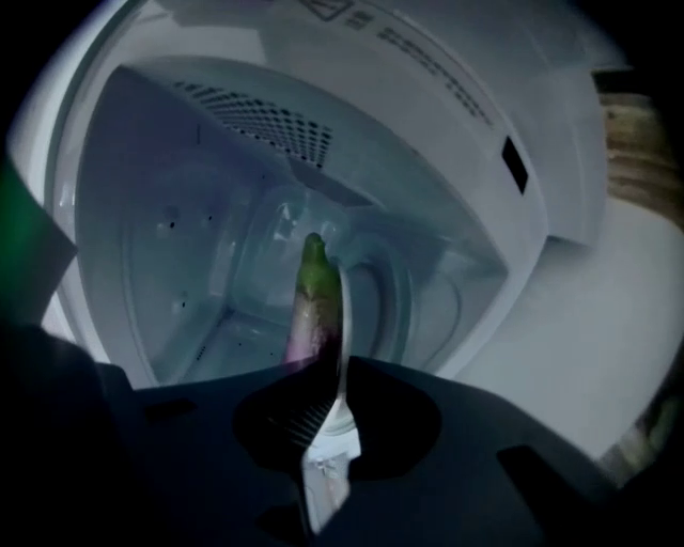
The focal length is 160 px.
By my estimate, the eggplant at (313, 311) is 107 millimeters from the camera.
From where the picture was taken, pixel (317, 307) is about 108 millimeters away.
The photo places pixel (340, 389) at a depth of 96 millimeters.
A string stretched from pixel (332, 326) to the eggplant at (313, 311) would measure 17 millimeters.
